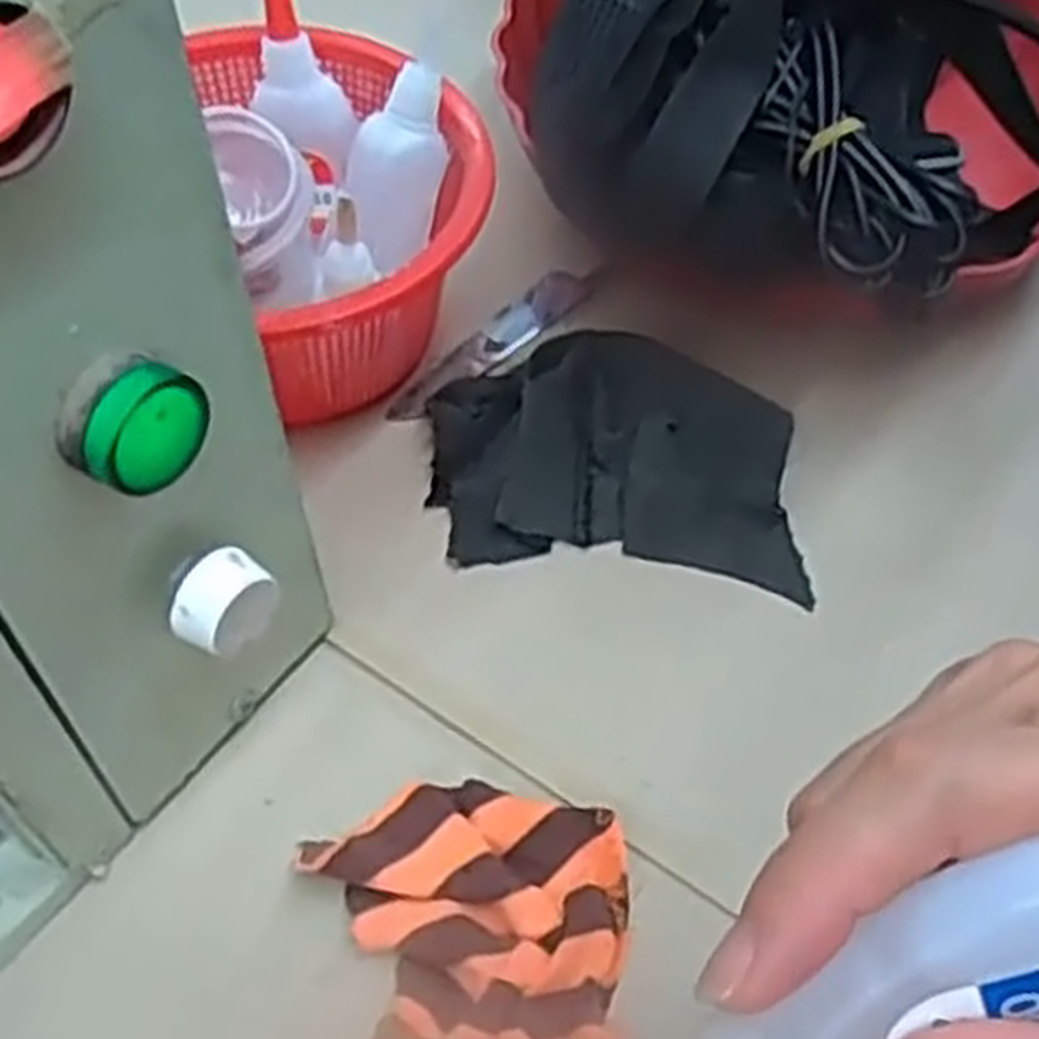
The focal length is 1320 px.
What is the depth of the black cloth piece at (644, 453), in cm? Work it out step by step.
Endpoints: (425, 416), (787, 463)
Physical span: about 12.5 cm
Span in the image = sqrt((787 - 425)^2 + (463 - 416)^2) = 365 px
Depth = focal length * physical span / span in the image = 1320 * 12.5 / 365 = 45.2 cm
